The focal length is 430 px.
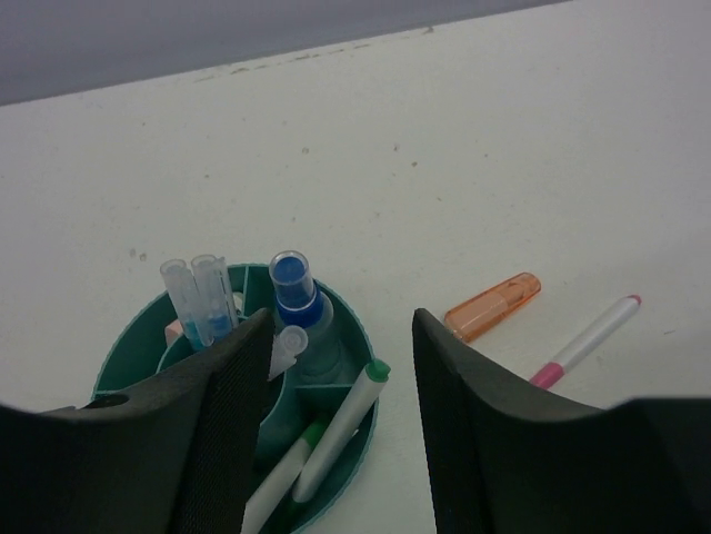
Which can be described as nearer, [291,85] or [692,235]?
[692,235]

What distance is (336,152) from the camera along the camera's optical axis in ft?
1.401

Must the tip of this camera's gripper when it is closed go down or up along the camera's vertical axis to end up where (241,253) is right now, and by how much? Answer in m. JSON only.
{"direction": "up", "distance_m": 0.039}

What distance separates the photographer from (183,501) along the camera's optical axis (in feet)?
0.248

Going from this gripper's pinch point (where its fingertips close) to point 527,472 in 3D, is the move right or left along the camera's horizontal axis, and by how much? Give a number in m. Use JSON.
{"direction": "right", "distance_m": 0.029}

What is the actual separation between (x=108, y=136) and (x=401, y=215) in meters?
0.319

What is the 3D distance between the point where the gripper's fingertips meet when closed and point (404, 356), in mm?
185

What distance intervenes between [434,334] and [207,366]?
0.197ft

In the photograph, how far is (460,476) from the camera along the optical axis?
0.085 meters

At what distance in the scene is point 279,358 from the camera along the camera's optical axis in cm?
17.7

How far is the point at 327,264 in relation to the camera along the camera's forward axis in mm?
365

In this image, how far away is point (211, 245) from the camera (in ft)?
1.238

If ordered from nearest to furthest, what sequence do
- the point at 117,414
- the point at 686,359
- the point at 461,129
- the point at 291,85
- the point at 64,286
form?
the point at 117,414
the point at 686,359
the point at 64,286
the point at 461,129
the point at 291,85

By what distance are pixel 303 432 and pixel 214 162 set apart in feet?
0.970

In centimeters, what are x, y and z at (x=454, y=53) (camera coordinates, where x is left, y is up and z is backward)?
(-10.7, 25.1, -49.9)

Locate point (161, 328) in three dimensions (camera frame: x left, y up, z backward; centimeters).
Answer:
(11.9, -3.5, -25.6)

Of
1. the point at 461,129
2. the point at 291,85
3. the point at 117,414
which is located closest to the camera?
the point at 117,414

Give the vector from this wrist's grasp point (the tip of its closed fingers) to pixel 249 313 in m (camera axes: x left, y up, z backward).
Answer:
(0.057, 0.000, -0.102)

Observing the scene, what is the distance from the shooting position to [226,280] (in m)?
0.184

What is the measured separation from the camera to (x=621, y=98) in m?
0.456

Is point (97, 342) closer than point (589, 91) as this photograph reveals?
Yes

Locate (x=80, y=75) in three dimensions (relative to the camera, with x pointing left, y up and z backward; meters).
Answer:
(0.330, 0.228, -0.501)

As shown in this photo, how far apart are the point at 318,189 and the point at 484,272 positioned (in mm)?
168

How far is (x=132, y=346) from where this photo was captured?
0.245m

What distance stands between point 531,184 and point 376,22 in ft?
0.986

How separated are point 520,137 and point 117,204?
395 millimetres

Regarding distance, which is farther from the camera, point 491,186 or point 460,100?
point 460,100
